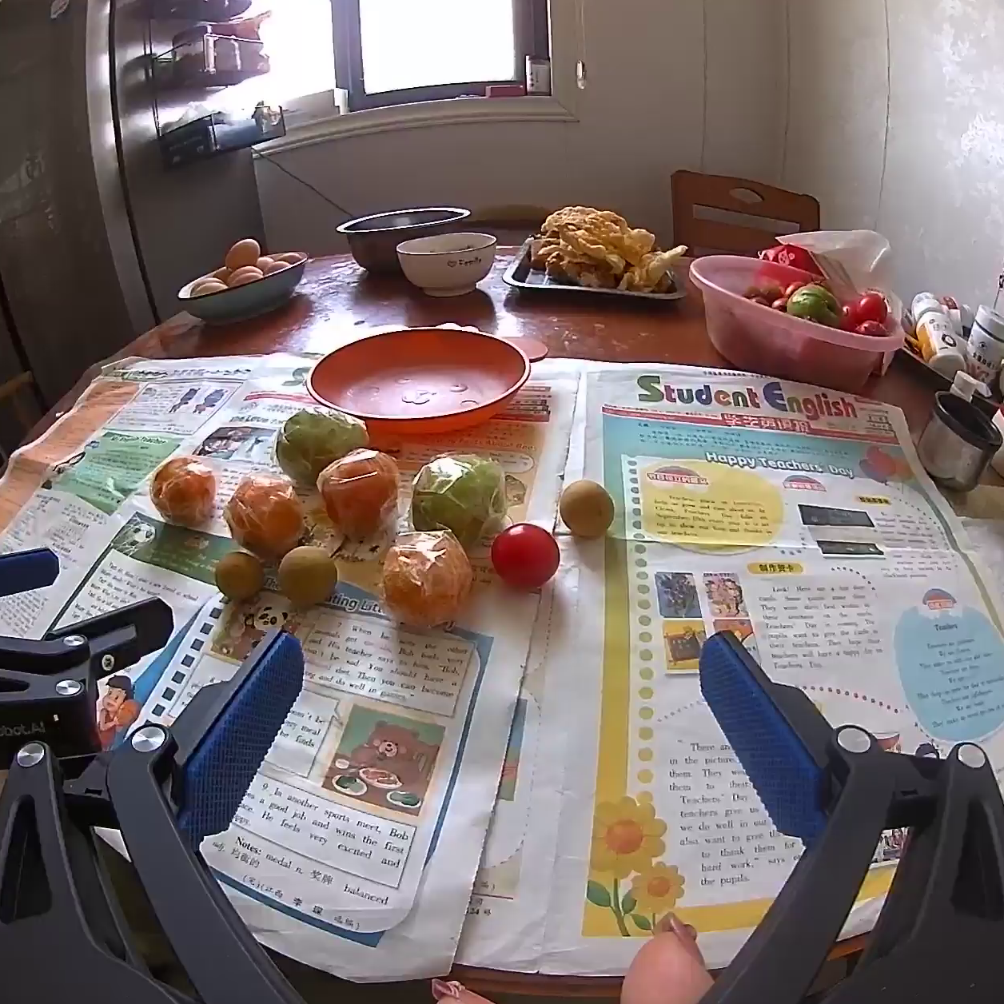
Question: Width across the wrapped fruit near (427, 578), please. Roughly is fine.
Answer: roughly 0.04 metres

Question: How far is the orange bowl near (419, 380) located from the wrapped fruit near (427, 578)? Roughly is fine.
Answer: About 0.21 metres apart.

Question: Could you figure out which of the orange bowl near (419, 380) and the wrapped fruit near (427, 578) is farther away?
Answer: The orange bowl sits farther back.

